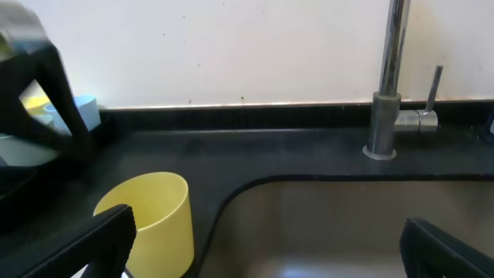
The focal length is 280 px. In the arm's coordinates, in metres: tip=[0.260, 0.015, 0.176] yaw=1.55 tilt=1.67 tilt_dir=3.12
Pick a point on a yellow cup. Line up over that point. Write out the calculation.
Yellow cup: pixel (151, 215)
Where the gripper would land: below the image
Offset right in the image ≈ -0.132 m
Offset up in the image ≈ 0.111 m
Image right, in the arm's axes = (cos(yaw), sin(yaw)) = (cos(1.55), sin(1.55)) = (0.021, 1.000)
Image up, in the arm's axes = (-sin(yaw), cos(yaw)) = (-1.000, 0.021)
Move = offset right × image right + offset up × image up = -0.132 × (0.021, 1.000) + 0.111 × (-1.000, 0.021) = (-0.114, -0.130) m
New position = tip + move = (0.260, 0.015) + (-0.114, -0.130) = (0.146, -0.115) m
Distance to move = √((-0.114)² + (-0.130)²) = 0.173 m
Lined up already (within 0.02 m)? 0.173 ≥ 0.02, so no
